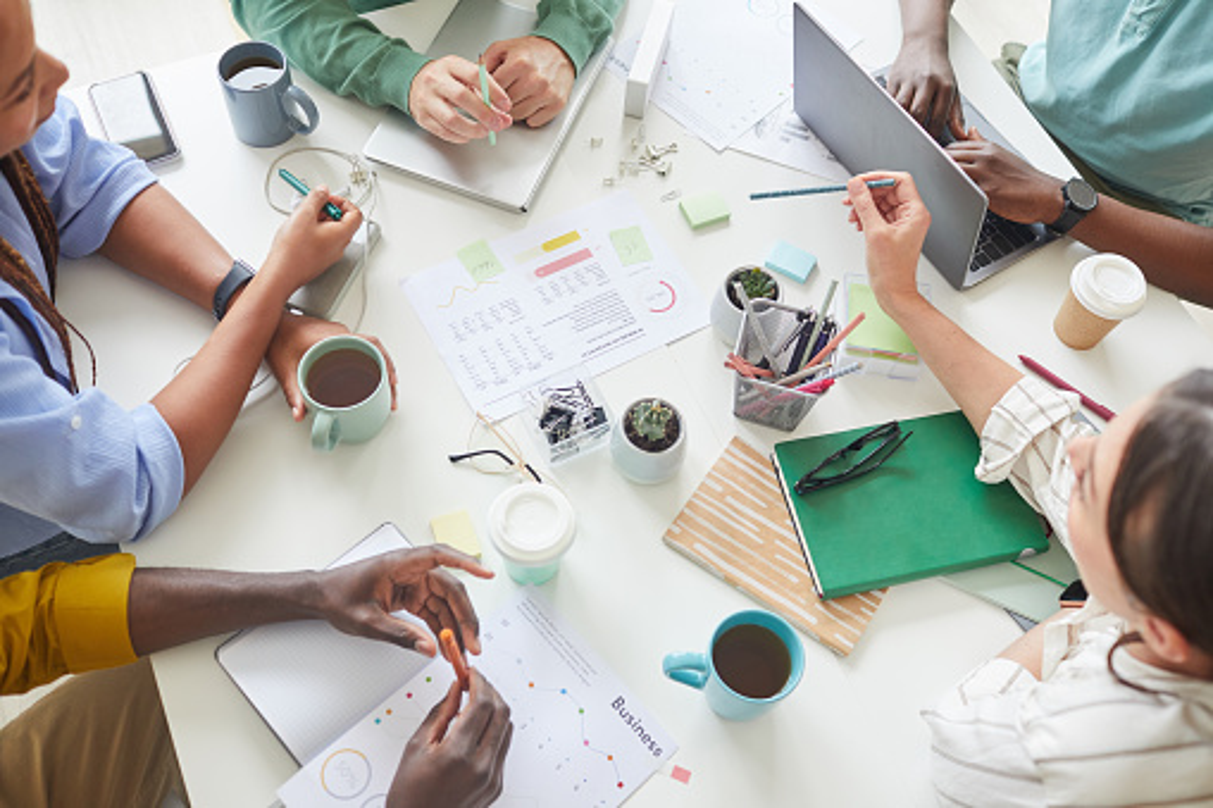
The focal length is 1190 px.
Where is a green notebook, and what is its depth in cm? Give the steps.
Pixel: (904, 511)
Edge pixels: (789, 511), (1033, 511)
Size in the image = 1033 − 789 = 244 px
Actual size ≈ 22.9 cm
Depth = focal length × actual size ÷ size in the image = 1190 × 22.9 ÷ 244 = 111.7 cm
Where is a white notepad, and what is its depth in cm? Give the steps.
Pixel: (318, 668)
Edge pixels: (263, 718), (408, 547)
Size in the image = √((408 − 263)² + (718 − 547)²) = 224 px
Actual size ≈ 19.3 cm
Depth = focal length × actual size ÷ size in the image = 1190 × 19.3 ÷ 224 = 102.5 cm
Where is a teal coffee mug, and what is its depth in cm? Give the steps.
Pixel: (744, 666)
Edge pixels: (670, 678), (801, 647)
Size in the image = √((801 − 670)² + (678 − 647)²) = 135 px
Actual size ≈ 11.4 cm
Depth = focal length × actual size ÷ size in the image = 1190 × 11.4 ÷ 135 = 100.5 cm
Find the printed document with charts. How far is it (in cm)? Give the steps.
Pixel: (554, 301)
Edge pixels: (430, 337), (680, 268)
Size in the image = √((680 − 430)² + (337 − 268)²) = 259 px
Actual size ≈ 27.1 cm
Depth = focal length × actual size ÷ size in the image = 1190 × 27.1 ÷ 259 = 124.5 cm
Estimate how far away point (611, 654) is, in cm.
104.1
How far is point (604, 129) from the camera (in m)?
1.365
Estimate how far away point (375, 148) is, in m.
1.322
